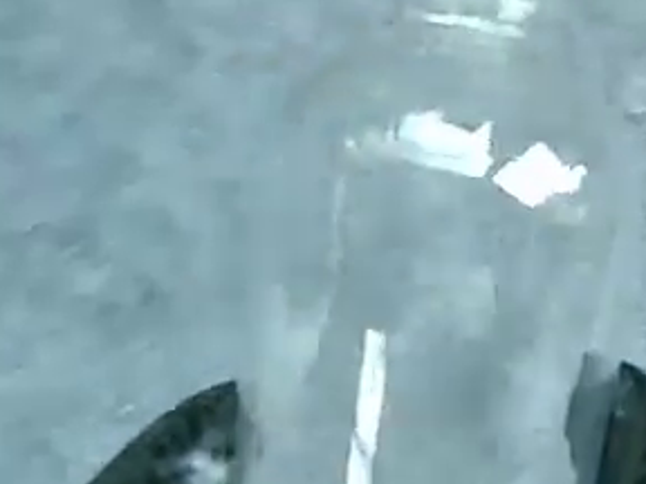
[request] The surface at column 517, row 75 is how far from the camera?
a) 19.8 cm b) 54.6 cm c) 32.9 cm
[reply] a
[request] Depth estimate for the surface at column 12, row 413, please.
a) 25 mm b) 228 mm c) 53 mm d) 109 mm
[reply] b
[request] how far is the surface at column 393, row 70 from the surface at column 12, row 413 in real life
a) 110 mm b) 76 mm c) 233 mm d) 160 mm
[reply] a
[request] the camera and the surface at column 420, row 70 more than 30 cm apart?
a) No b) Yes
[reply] a
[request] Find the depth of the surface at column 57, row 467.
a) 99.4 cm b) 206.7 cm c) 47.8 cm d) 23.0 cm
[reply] d
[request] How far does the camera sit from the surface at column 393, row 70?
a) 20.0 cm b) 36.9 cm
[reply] a
